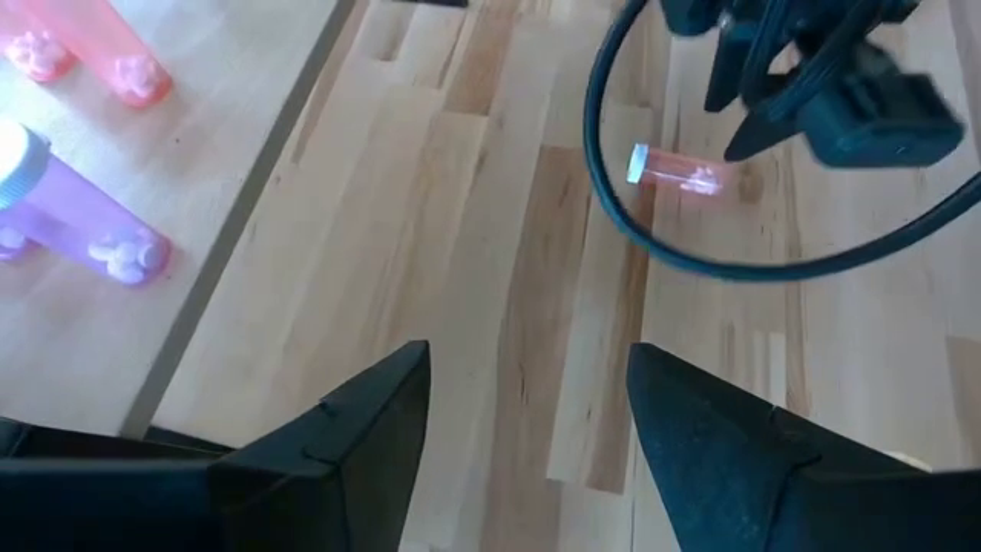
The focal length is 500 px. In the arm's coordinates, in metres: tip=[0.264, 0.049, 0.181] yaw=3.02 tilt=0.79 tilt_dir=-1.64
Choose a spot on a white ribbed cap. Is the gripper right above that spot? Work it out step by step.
White ribbed cap: at (25, 147)
Where the gripper would land: (531, 456)
Error right in the picture: about -0.133 m
Error up in the picture: about 0.057 m
Picture right, in the arm's axes = (cos(yaw), sin(yaw)) = (cos(3.02), sin(3.02)) = (-0.993, 0.121)
Picture up, in the arm's axes = (-sin(yaw), cos(yaw)) = (-0.121, -0.993)
Move = error right * picture right + error up * picture up = -0.133 * (-0.993, 0.121) + 0.057 * (-0.121, -0.993) = (0.125, -0.073) m
Target = tip + move = (0.264, 0.049) + (0.125, -0.073) = (0.389, -0.024) m
Length of the move = sqrt(0.125^2 + (-0.073)^2) = 0.145 m
Lined up (within 0.02 m)? 0.145 >= 0.02, so no
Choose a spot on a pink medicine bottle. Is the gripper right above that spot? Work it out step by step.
Pink medicine bottle: at (36, 52)
Where the gripper would land: (531, 456)
Error right in the picture: about -0.217 m
Error up in the picture: about 0.156 m
Picture right, in the arm's axes = (cos(yaw), sin(yaw)) = (cos(3.02), sin(3.02)) = (-0.993, 0.121)
Picture up, in the arm's axes = (-sin(yaw), cos(yaw)) = (-0.121, -0.993)
Move = error right * picture right + error up * picture up = -0.217 * (-0.993, 0.121) + 0.156 * (-0.121, -0.993) = (0.197, -0.181) m
Target = tip + move = (0.264, 0.049) + (0.197, -0.181) = (0.461, -0.132) m
Length of the move = sqrt(0.197^2 + (-0.181)^2) = 0.268 m
Lined up (within 0.02 m)? 0.268 >= 0.02, so no
